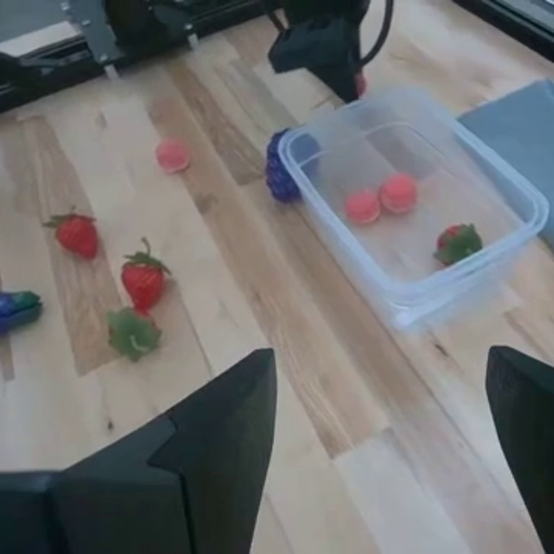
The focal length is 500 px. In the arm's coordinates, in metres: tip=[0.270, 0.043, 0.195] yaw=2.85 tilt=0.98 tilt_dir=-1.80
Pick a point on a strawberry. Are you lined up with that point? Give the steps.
Strawberry: at (143, 270)
Going straight down, the gripper lands at: (389, 529)
Offset right in the image ≈ -0.179 m
Offset up in the image ≈ 0.178 m
Image right, in the arm's axes = (cos(yaw), sin(yaw)) = (cos(2.85), sin(2.85)) = (-0.958, 0.287)
Image up, in the arm's axes = (-sin(yaw), cos(yaw)) = (-0.287, -0.958)
Move = offset right * image right + offset up * image up = -0.179 * (-0.958, 0.287) + 0.178 * (-0.287, -0.958) = (0.120, -0.222) m
Target = tip + move = (0.270, 0.043) + (0.120, -0.222) = (0.390, -0.179) m
Length of the move = sqrt(0.120^2 + (-0.222)^2) = 0.252 m
Lined up (within 0.02 m)? 0.252 >= 0.02, so no
